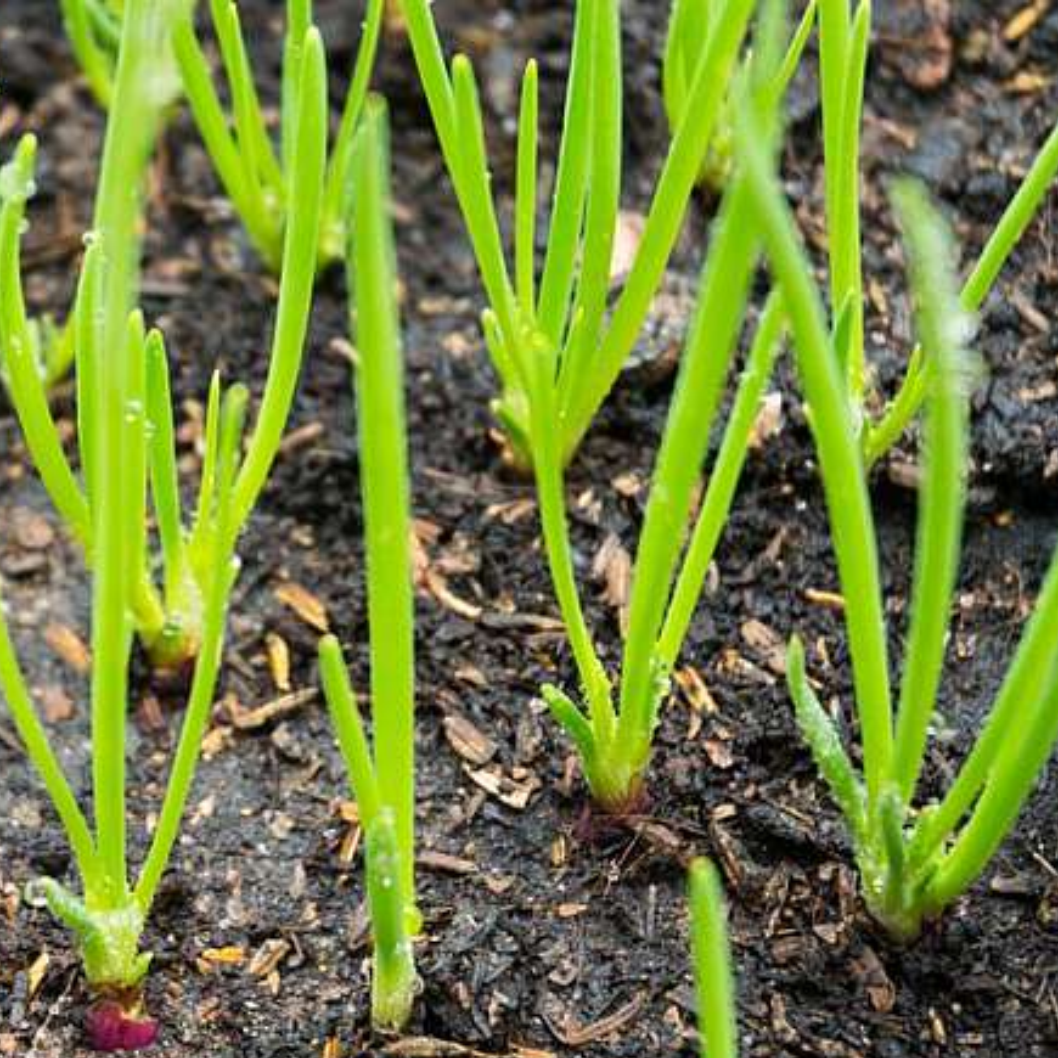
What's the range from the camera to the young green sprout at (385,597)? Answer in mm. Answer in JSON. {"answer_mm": 482}
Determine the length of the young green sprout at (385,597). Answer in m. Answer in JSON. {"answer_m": 0.139}
